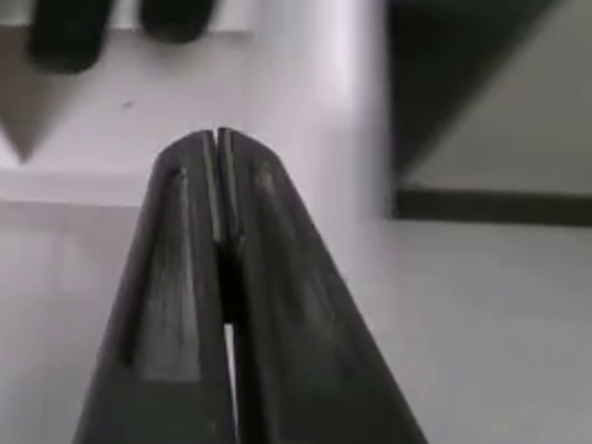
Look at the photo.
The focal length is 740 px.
How far back from the lens is pixel (220, 10)? No need to be exact.
Answer: 74cm
Does pixel (57, 160) or pixel (413, 270) sit farther from the camera?
Answer: pixel (413, 270)
Estimate depth: pixel (548, 265). No need to be exact.
Answer: 115cm
